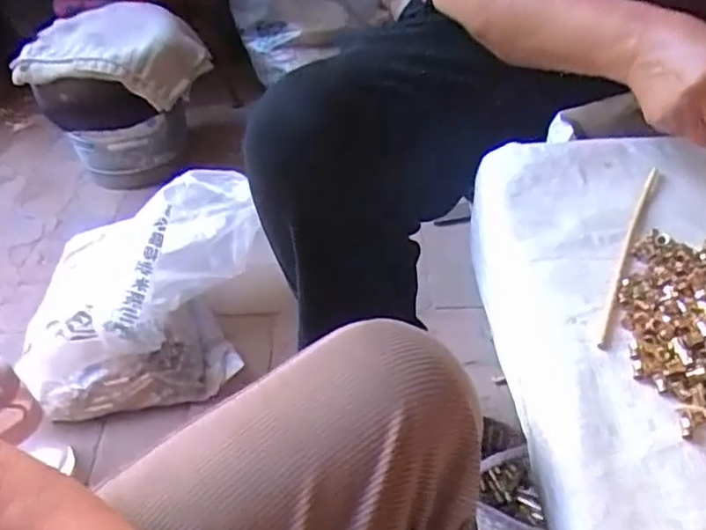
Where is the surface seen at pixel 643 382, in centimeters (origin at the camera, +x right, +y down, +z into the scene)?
(18.5, 7.5, 40.2)

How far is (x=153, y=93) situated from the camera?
1.076m

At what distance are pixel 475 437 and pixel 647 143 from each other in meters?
0.383

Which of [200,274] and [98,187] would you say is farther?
[98,187]

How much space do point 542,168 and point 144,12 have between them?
91.7cm

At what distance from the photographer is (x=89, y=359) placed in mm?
858

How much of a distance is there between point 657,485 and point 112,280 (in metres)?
0.897

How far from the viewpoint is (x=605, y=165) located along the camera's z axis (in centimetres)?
56.6

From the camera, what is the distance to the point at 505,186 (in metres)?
0.546

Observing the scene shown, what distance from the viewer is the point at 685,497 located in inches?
13.81

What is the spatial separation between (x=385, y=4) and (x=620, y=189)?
95.8 cm

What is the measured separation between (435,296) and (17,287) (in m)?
0.726

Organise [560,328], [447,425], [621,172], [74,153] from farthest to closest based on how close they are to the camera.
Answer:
[74,153] > [621,172] > [560,328] > [447,425]

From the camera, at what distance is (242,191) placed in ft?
3.010

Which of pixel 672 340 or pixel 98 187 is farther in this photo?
pixel 98 187

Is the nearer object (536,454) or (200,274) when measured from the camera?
(536,454)

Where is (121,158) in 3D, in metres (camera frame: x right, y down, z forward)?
(-0.450, -0.207, 1.221)

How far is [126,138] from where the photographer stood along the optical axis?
1180mm

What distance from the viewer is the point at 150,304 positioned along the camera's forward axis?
34.78 inches

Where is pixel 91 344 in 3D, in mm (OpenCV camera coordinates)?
(-348, 106, 839)

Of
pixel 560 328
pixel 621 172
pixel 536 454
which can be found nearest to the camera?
pixel 536 454

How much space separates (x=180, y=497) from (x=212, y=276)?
0.622 meters

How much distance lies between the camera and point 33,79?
3.576 feet
